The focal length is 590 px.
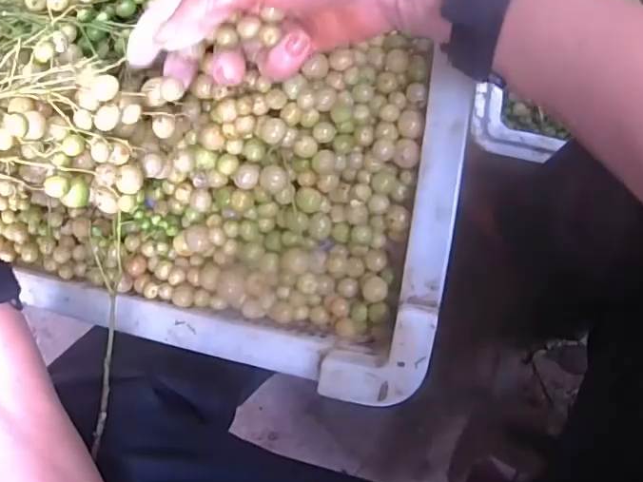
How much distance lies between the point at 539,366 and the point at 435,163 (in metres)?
0.430

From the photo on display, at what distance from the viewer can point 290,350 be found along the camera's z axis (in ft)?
1.193

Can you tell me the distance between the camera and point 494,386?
0.673 meters

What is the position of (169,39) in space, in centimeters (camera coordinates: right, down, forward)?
(-7.1, -9.8, 26.4)

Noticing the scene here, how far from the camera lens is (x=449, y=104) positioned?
329 mm

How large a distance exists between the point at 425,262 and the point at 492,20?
0.152 m

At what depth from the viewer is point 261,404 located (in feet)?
2.394

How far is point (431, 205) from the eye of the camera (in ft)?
1.101

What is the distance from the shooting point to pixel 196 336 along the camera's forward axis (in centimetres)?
37.7

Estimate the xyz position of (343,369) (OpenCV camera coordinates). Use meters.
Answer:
(0.013, 0.074, 0.333)

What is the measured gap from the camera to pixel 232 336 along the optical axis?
37.2 centimetres

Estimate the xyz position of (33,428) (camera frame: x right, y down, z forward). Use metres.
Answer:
(-0.140, 0.091, 0.251)

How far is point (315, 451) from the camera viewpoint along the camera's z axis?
71.5 centimetres

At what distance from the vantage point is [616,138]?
8.44 inches
